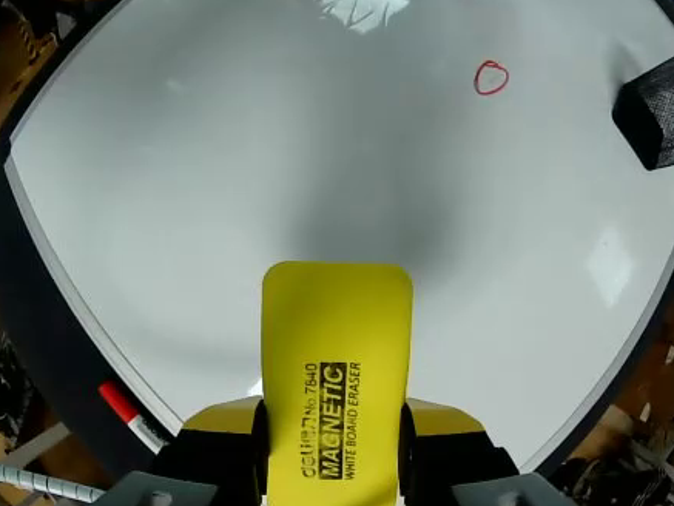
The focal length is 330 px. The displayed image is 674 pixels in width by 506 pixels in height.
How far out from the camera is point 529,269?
199 millimetres

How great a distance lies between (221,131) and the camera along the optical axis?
199mm

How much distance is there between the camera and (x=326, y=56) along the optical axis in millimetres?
199

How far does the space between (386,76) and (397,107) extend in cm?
2.5

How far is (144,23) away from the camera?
0.20 m

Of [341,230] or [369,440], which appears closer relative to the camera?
[369,440]

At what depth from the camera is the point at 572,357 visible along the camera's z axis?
0.653ft

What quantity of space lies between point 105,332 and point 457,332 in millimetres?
256

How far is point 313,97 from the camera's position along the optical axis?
0.20 m

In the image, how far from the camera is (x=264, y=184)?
0.20m

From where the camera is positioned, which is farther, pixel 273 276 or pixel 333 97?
pixel 333 97

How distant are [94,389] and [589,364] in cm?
41.8

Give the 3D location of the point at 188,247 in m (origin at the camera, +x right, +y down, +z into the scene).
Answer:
(-0.097, -0.004, 0.198)

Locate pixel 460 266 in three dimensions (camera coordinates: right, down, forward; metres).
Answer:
(0.079, 0.008, 0.199)

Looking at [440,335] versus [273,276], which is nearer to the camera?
[273,276]

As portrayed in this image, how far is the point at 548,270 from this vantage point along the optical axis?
19.9 centimetres

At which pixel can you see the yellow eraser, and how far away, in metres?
(333, 392), 0.090 metres

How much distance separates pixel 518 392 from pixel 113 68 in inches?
16.63
